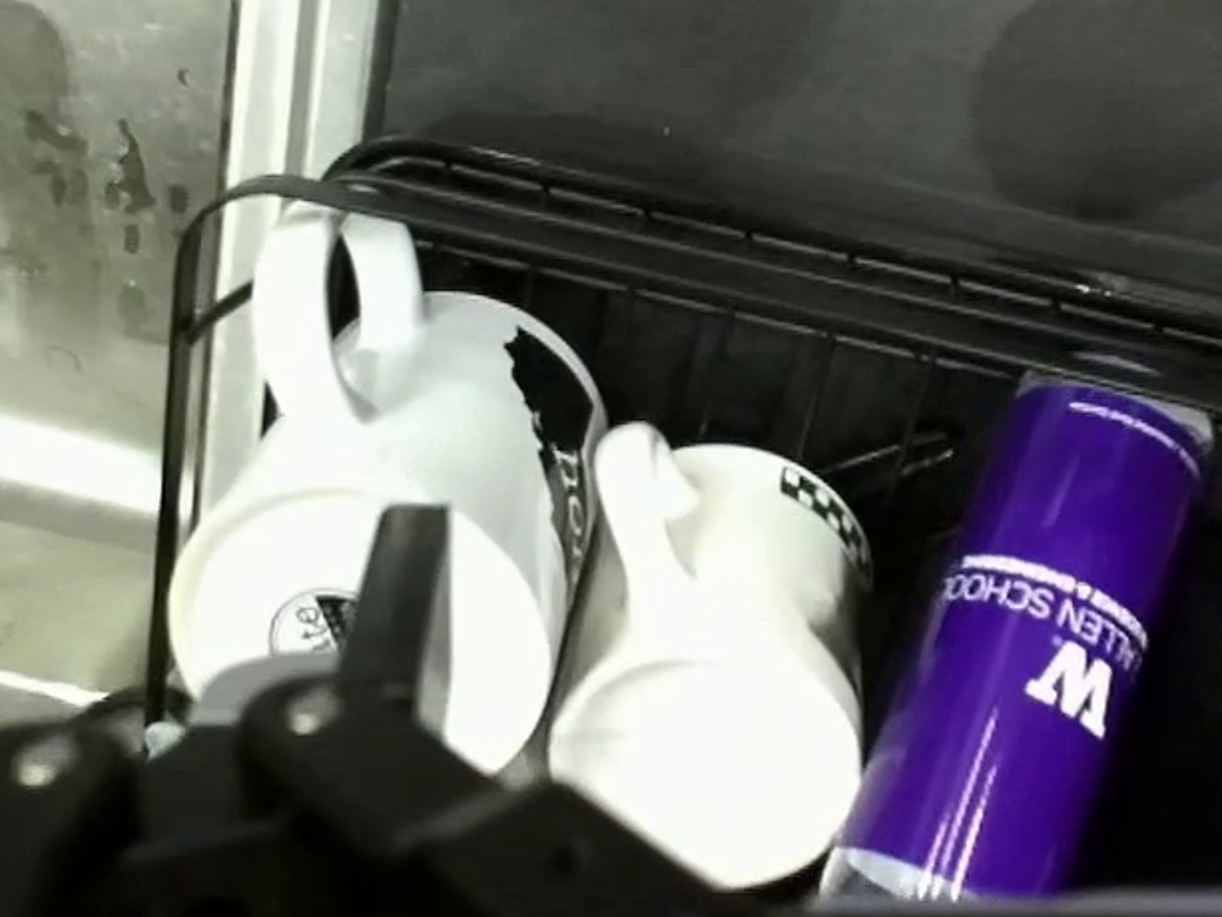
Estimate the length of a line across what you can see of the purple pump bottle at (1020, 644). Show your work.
Physical span ≈ 4.5 cm
Edges: (929, 609), (1131, 687)
Span in the image = √((1131 − 929)² + (687 − 609)²) = 217 px
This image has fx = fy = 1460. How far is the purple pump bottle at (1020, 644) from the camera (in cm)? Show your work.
Distance = focal length × physical span ÷ span in the image = 1460 × 4.5 ÷ 217 = 30.3 cm
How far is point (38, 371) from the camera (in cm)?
63.2
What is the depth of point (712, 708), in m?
0.322
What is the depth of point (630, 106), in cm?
41.5
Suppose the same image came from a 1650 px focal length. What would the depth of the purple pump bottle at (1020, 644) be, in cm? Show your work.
Distance = focal length × physical span ÷ span in the image = 1650 × 4.5 ÷ 217 = 34.2 cm
